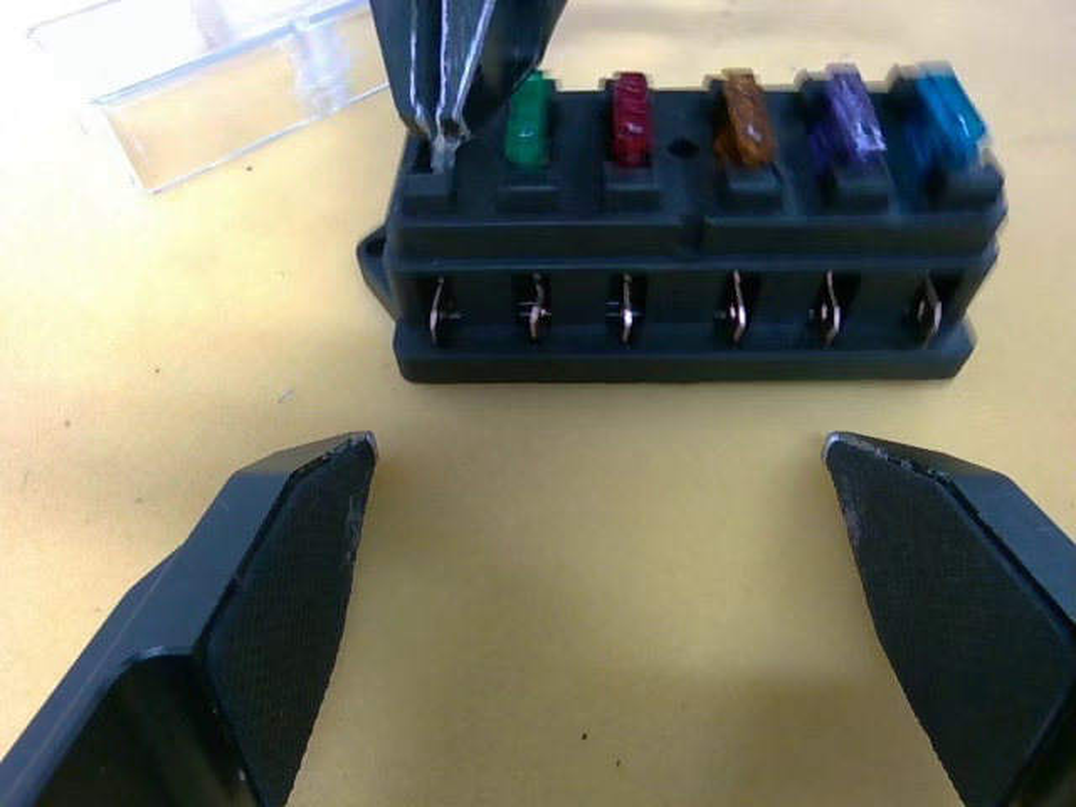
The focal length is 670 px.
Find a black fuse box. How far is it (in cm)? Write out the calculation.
Pixel: (685, 268)
Endpoints: (681, 91), (683, 380)
Apparent size = sqrt((683 - 681)^2 + (380 - 91)^2) = 289 px
Actual size ≈ 4.8 cm
Depth = focal length * actual size / apparent size = 670 * 4.8 / 289 = 11.1 cm
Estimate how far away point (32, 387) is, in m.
0.117
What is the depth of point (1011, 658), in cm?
6.3
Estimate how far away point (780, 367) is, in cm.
11.2
